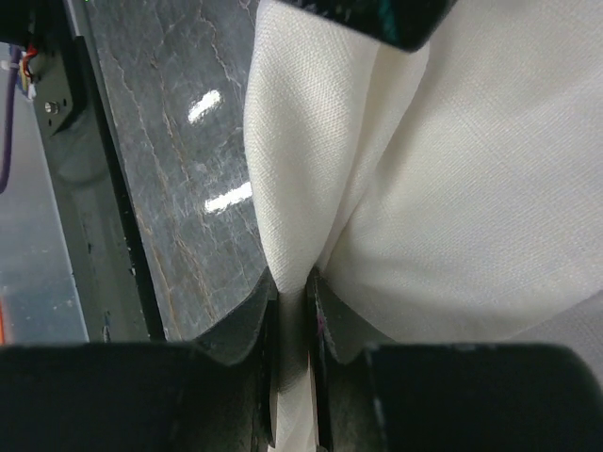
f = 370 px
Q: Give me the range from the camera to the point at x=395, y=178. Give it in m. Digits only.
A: 0.120
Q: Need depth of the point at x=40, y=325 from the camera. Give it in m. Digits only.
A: 0.446
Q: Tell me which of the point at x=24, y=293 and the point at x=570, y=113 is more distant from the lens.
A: point at x=24, y=293
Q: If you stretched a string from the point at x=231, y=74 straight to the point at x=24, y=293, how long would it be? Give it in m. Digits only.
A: 0.469
